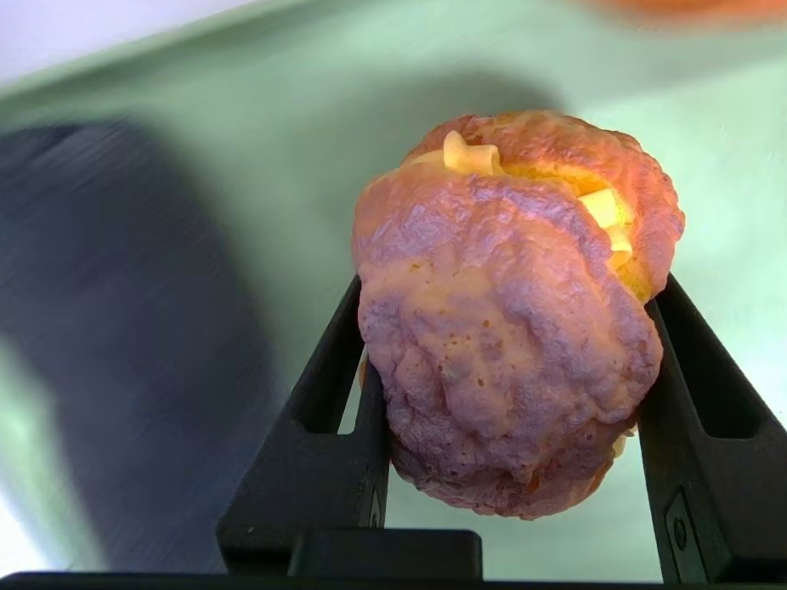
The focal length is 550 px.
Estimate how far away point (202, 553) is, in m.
0.189
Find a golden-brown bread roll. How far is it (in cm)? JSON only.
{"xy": [506, 318], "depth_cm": 8.8}
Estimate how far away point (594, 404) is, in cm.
9.1
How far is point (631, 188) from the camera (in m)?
0.099
